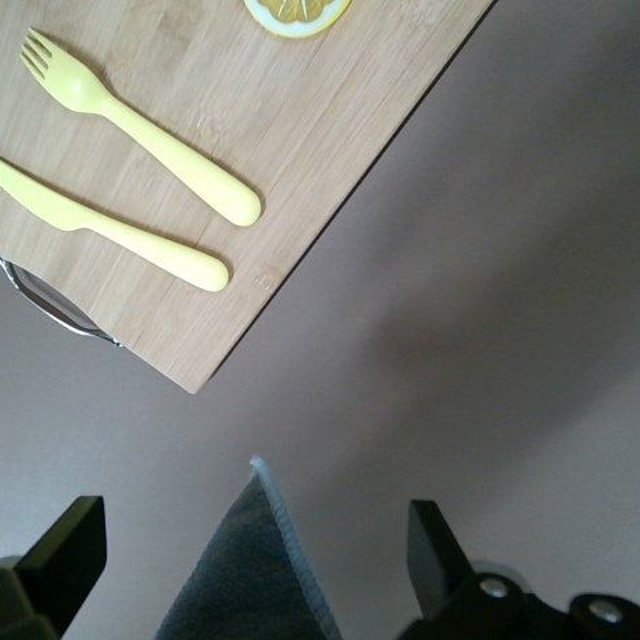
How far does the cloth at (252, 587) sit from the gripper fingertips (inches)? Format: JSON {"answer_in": 0.9}
